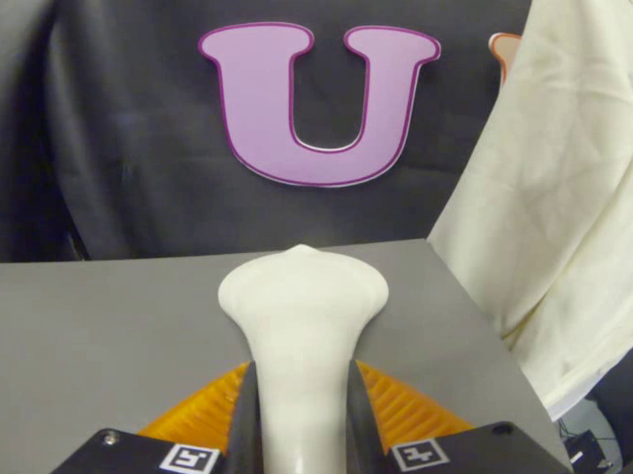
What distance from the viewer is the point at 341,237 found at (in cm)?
55.5

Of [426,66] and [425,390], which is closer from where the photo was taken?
[425,390]

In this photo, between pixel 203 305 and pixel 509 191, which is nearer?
pixel 509 191

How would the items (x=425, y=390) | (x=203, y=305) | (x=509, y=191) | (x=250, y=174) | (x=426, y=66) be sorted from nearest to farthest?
(x=425, y=390) → (x=509, y=191) → (x=203, y=305) → (x=426, y=66) → (x=250, y=174)

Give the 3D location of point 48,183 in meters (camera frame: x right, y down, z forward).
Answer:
(-0.383, -0.091, 0.322)

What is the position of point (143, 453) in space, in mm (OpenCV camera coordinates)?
(-46, 67, 54)

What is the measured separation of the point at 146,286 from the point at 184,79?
33.5 cm

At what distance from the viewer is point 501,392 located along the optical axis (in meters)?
0.147

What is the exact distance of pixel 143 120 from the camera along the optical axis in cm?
38.2

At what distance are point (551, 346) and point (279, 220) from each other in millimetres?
446

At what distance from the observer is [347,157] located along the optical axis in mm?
468

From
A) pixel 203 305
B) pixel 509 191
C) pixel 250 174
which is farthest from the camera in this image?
pixel 250 174

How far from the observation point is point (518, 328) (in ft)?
0.631

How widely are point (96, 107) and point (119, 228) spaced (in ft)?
0.734

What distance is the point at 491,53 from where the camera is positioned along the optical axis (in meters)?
0.348

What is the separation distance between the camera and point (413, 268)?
10.06 inches

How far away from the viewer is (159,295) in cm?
21.3

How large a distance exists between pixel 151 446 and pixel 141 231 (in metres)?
0.518

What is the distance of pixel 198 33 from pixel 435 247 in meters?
0.425

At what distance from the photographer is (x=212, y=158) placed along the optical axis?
1.482 feet

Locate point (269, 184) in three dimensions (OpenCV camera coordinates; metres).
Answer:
(-0.074, -0.097, 0.490)

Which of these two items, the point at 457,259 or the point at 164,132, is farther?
the point at 164,132

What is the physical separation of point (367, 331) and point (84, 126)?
0.452 metres
